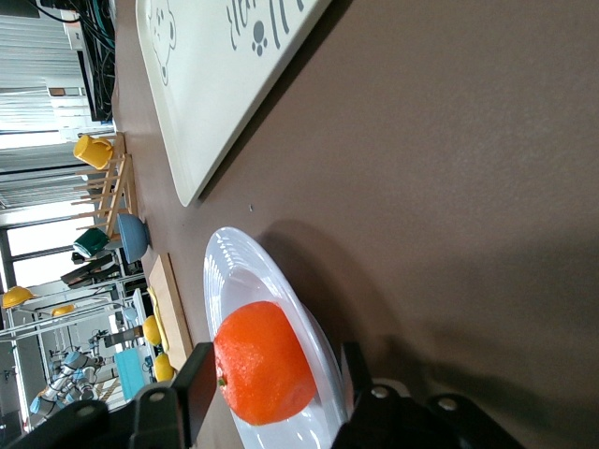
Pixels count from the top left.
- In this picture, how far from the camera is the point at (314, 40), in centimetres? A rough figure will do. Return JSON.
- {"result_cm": 18}
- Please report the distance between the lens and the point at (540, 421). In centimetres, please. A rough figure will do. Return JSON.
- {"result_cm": 12}
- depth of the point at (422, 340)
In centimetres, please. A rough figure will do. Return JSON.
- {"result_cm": 15}
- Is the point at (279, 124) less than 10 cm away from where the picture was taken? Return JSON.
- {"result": false}
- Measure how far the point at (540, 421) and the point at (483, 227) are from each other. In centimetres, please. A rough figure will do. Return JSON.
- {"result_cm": 6}
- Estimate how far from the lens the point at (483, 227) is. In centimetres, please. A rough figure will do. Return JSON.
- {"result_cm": 12}
